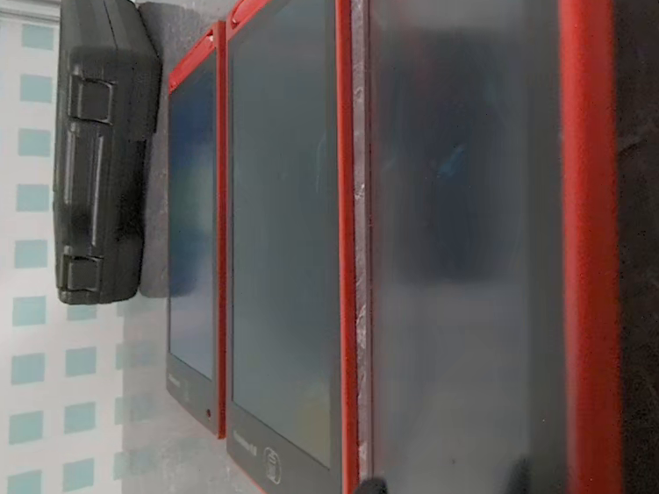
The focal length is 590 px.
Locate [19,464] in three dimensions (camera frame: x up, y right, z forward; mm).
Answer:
(-218, -323, 781)

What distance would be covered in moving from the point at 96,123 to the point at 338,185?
373mm

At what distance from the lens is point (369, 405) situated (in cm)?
21.1

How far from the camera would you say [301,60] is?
253 millimetres

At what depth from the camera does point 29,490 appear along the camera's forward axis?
78.4 cm

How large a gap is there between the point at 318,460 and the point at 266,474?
0.06m

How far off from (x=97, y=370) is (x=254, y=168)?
572 mm

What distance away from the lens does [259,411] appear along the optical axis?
0.30 m

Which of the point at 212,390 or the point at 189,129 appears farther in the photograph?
the point at 189,129

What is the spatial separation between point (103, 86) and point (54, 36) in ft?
1.08

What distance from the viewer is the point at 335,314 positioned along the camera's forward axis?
0.747ft

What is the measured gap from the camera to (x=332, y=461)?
0.23 metres

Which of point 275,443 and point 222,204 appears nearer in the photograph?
point 275,443

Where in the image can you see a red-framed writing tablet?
(472, 137)

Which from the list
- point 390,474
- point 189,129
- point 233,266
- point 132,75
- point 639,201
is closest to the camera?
point 639,201

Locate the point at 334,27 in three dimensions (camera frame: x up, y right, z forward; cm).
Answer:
(7.8, 0.3, 22.3)

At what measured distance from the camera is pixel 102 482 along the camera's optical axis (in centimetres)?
81.1

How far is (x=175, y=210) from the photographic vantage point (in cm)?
48.0
